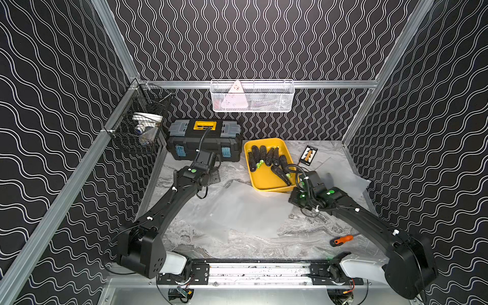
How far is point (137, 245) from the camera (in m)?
0.460
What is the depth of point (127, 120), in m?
0.899
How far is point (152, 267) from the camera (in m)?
0.429
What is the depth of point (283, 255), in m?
0.810
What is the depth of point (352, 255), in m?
0.652
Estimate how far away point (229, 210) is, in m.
0.926
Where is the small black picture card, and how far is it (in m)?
(308, 155), 1.132 m
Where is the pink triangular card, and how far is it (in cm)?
(236, 98), 88.0 cm
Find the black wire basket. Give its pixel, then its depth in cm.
(136, 130), 86.1 cm
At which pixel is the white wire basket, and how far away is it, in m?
(235, 95), 0.937 m
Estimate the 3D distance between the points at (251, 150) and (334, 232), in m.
0.611
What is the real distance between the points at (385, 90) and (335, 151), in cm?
40.8
